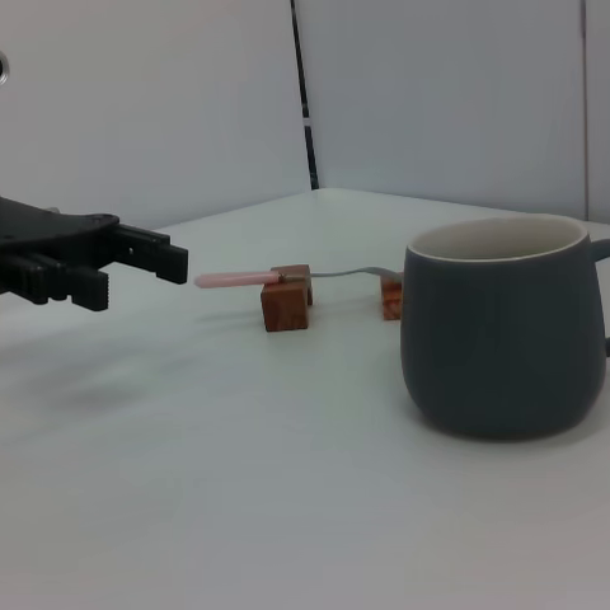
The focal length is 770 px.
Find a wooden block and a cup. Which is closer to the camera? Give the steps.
Wooden block: at (392, 289), depth ≈ 52.8 cm
Cup: at (508, 348), depth ≈ 33.4 cm
Comparison: 33.4 < 52.8
Closer to the camera: cup
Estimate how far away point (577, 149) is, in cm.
68.0
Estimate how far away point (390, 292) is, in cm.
52.4
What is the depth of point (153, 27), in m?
0.874
